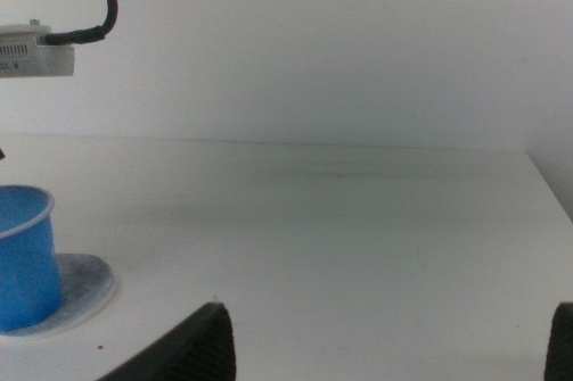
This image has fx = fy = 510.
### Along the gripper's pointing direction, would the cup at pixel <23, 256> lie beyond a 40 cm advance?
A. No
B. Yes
A. No

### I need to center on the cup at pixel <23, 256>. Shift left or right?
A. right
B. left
B. left

